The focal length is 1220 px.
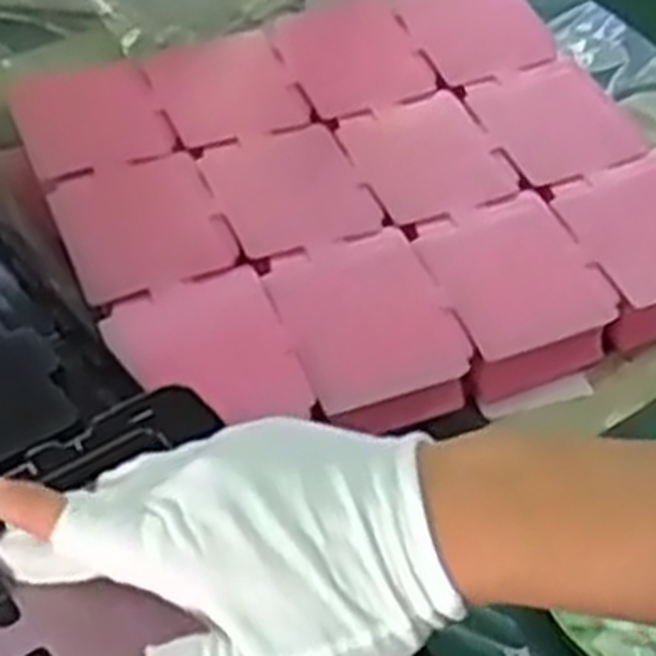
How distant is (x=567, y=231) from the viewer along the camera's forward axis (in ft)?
2.115

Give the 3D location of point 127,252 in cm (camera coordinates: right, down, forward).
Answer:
(-10.1, -3.8, 62.7)

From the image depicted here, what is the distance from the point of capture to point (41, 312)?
0.581 metres

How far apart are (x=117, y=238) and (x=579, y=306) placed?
23.8 cm

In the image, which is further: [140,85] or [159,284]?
[140,85]

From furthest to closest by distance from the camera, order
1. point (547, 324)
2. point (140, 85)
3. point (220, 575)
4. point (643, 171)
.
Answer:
point (140, 85), point (643, 171), point (547, 324), point (220, 575)

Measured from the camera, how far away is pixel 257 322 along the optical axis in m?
0.587

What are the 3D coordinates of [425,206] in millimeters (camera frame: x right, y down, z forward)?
(53, -65, 656)

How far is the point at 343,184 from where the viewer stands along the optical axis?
0.673 meters

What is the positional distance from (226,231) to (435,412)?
0.469 ft

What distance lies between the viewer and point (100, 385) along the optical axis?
0.539m

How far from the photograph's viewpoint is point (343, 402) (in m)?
0.570

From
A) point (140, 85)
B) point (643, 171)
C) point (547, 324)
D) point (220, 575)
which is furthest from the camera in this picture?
point (140, 85)

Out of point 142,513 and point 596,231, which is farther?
point 596,231

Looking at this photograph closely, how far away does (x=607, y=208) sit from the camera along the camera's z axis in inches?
25.62

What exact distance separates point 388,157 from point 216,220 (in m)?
0.111

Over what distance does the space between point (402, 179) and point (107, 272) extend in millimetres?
171

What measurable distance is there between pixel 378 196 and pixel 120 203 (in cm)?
13.7

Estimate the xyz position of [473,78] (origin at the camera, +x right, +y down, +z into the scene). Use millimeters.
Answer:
(89, -152, 750)

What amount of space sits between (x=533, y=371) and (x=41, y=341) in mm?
254

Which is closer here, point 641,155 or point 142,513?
point 142,513

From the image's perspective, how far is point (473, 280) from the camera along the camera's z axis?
2.026 ft

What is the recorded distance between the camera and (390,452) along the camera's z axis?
0.401 meters
